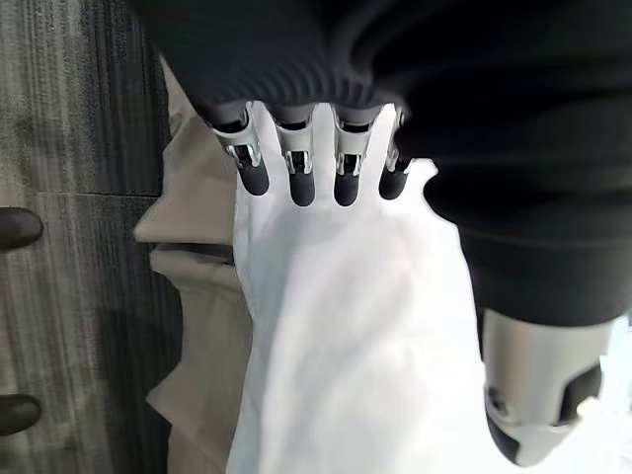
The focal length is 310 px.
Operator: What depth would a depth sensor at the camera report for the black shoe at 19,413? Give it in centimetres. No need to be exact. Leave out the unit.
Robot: 52
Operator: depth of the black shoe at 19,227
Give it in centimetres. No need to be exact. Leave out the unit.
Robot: 49
